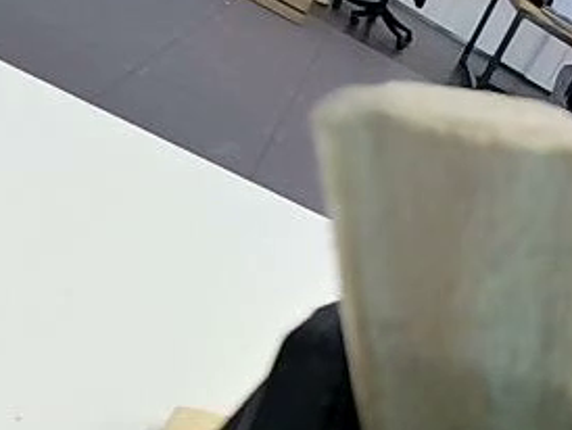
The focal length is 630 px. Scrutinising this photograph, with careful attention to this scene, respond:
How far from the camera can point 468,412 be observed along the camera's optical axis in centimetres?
5.9

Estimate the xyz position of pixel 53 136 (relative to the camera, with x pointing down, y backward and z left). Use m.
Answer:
(-0.054, -0.518, 0.161)

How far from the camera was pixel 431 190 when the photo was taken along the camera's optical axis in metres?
0.055

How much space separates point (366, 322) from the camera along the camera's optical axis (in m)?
0.059

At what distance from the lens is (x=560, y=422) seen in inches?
2.22

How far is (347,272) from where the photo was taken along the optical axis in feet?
0.193

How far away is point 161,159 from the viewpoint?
1.811ft

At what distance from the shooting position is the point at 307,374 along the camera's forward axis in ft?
0.220

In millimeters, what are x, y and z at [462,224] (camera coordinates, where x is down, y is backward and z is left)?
(1, -54, -15)

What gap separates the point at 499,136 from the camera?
5.2cm

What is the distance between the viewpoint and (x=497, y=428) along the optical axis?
0.191 ft

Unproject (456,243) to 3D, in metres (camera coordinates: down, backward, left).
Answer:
(0.002, -0.055, -0.015)
